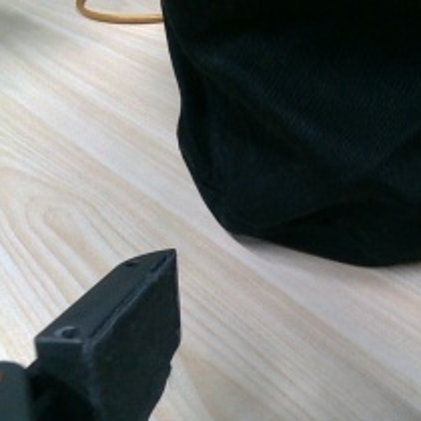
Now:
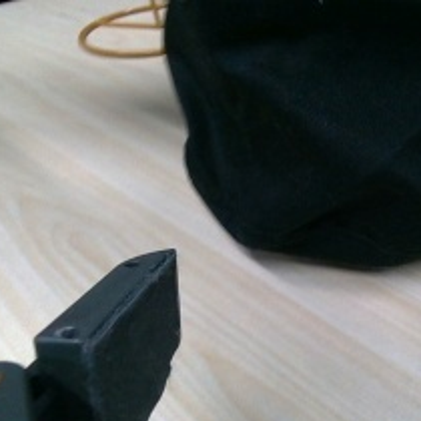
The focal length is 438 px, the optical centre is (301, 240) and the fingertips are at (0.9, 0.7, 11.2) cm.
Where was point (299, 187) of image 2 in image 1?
[287, 182]
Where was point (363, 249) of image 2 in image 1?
[354, 250]
